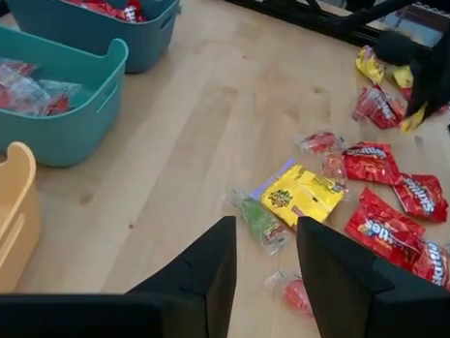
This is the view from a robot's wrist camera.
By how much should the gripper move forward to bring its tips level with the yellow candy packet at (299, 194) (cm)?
Something like 21.7 cm.
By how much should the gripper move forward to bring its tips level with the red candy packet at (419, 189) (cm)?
Something like 26.7 cm.
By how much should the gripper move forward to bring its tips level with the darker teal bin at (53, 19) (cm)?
Something like 31.1 cm.
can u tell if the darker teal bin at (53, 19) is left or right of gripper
Looks like left.
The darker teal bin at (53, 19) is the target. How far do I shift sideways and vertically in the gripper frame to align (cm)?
To line the gripper up with the darker teal bin at (53, 19) in its own frame, it should move 23.5 cm to the left and 10.5 cm up.
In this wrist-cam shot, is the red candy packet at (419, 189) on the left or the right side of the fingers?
Right.
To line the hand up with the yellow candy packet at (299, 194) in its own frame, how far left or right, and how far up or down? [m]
Move the gripper 0.051 m to the right and 0.078 m down.
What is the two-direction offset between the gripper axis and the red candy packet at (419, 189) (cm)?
To line the gripper up with the red candy packet at (419, 189) in its own frame, it should move 21.1 cm to the right and 9.3 cm down.
